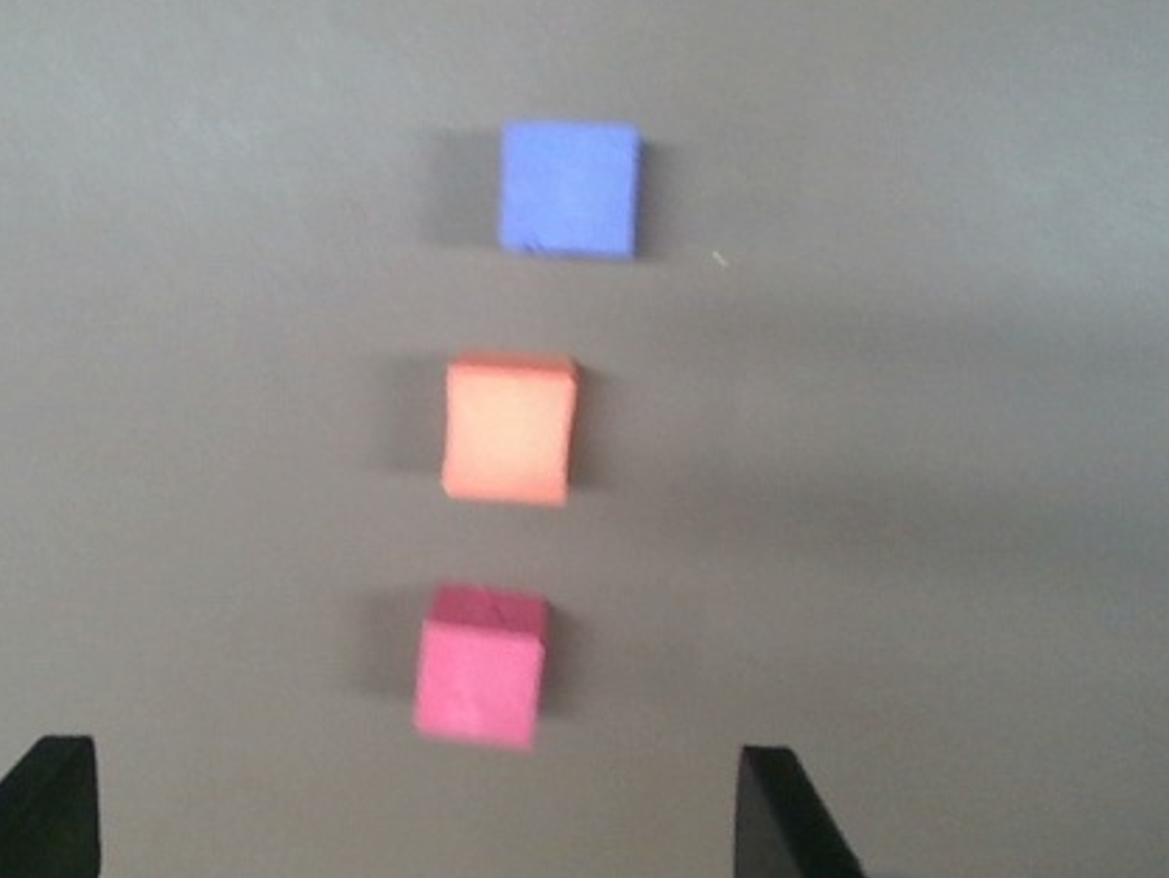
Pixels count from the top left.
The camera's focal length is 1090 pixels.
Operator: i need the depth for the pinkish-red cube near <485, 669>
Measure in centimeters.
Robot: approx. 55.0cm
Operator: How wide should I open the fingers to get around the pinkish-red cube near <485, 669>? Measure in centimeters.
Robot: approx. 6.5cm
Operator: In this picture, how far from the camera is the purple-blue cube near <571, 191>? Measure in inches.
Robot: approx. 19.8in
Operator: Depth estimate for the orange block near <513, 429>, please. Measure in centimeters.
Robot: approx. 53.4cm
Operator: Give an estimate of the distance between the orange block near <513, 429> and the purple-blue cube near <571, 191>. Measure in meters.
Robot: approx. 0.118m
